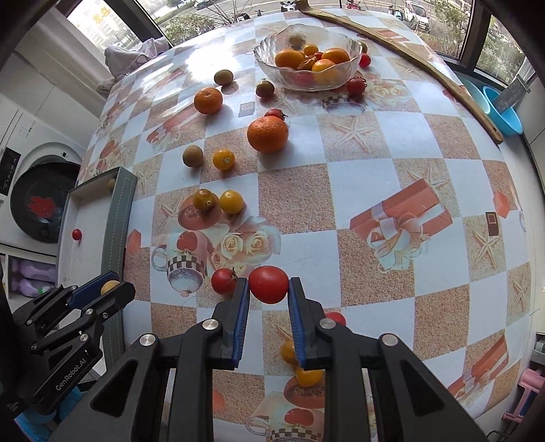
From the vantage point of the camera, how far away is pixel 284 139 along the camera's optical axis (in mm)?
178

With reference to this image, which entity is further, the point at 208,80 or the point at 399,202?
the point at 208,80

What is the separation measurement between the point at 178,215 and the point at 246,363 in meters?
0.164

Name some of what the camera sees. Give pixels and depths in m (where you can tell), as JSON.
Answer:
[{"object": "washing machine", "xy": [37, 201]}, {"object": "red tomato", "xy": [268, 284], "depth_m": 0.105}, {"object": "glass bowl", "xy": [308, 82]}, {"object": "wooden strip", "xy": [409, 54]}, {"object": "blue basin", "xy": [511, 122]}]

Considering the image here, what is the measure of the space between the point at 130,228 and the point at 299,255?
21.4 cm

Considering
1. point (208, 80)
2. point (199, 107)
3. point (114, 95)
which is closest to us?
point (199, 107)

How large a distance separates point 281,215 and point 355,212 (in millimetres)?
64

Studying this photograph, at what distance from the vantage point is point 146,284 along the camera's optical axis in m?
0.207

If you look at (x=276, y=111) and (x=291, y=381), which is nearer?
(x=291, y=381)

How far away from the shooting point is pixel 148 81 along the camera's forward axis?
0.329 m

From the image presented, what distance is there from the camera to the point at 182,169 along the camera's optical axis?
22.5cm

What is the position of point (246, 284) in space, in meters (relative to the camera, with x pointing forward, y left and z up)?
(0.109, 0.011, -0.028)

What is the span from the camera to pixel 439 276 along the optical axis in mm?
133

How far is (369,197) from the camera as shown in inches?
6.46

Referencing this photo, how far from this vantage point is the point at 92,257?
0.787 feet

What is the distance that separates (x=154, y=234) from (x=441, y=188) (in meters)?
0.306

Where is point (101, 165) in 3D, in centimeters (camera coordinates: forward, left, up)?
(29.4, 31.9, 12.9)

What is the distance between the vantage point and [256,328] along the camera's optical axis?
6.55 inches
